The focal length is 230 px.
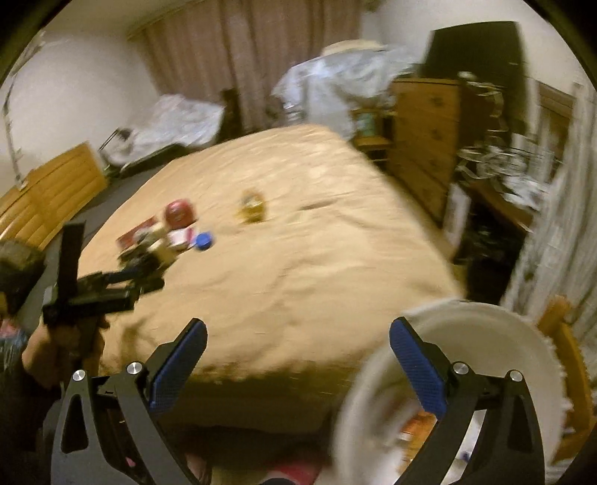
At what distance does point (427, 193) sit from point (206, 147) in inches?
71.68

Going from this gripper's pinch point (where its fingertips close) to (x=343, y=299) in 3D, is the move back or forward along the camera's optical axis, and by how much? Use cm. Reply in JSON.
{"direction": "forward", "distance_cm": 14.0}

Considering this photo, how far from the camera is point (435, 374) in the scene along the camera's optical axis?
6.4 cm

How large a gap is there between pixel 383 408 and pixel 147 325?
0.339 m

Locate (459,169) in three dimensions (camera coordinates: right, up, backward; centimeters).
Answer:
(74.5, 39.3, -81.8)

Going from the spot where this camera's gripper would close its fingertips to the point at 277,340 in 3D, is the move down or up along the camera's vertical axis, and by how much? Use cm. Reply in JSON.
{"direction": "down", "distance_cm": 6.3}

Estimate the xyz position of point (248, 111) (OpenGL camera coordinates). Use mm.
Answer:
(-541, 1545, -2096)

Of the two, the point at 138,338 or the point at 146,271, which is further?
the point at 146,271

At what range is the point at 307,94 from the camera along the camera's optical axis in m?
1.623

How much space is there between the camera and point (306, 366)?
0.226 metres

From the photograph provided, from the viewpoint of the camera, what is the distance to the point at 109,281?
0.796 ft

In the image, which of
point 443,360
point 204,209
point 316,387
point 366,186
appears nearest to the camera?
point 443,360

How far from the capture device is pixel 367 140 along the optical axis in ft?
5.448

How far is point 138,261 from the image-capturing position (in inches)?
15.00

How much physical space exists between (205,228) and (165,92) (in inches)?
105.37

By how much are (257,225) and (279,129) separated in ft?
3.622

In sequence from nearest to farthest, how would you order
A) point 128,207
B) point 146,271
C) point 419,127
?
point 146,271 → point 128,207 → point 419,127

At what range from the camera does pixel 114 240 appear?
0.550 m

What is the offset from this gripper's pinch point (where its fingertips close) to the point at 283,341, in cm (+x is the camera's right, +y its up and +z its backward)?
(-1.8, -6.3, -11.7)

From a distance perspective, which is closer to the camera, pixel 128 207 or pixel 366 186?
pixel 366 186

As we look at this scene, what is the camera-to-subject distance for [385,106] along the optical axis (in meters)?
1.488

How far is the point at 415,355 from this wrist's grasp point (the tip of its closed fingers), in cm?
6.9

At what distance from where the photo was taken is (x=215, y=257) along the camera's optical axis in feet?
1.253

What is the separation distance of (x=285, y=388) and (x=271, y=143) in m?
1.014

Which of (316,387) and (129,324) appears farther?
(129,324)

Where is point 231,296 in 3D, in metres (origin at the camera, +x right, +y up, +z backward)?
(-0.094, -0.059, -0.307)

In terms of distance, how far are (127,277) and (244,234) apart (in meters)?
0.223
